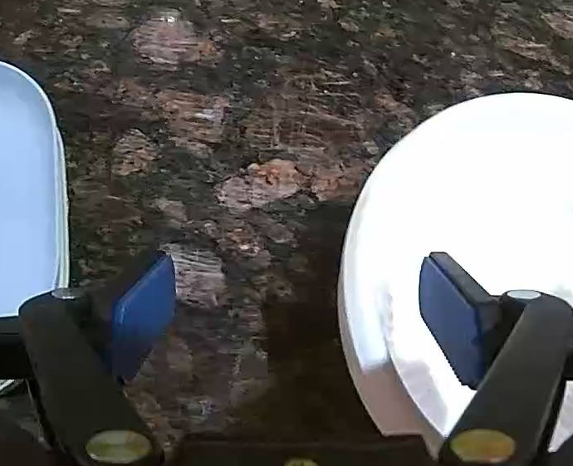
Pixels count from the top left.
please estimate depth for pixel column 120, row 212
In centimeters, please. The camera is 24 centimeters from pixel column 120, row 212.
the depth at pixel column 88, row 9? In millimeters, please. Estimated at 292 millimeters.
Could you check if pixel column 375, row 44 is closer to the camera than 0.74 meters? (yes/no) yes
